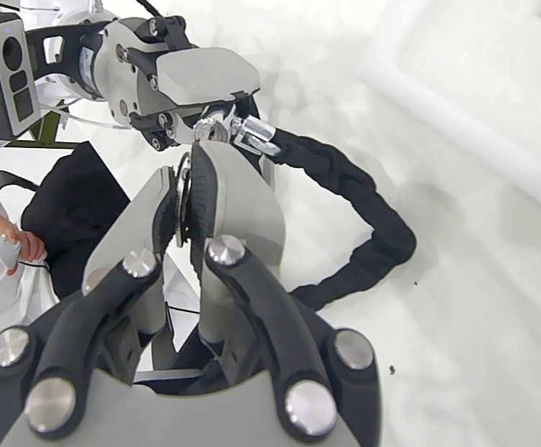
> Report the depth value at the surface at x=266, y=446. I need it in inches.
2.4 in.
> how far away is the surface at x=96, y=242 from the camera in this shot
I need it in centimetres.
66.8 cm.
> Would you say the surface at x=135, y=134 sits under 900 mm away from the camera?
Yes.
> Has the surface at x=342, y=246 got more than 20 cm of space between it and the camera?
Yes.
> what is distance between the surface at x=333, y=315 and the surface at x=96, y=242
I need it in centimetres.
54.1 cm.
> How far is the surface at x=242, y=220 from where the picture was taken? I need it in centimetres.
10.4 cm.
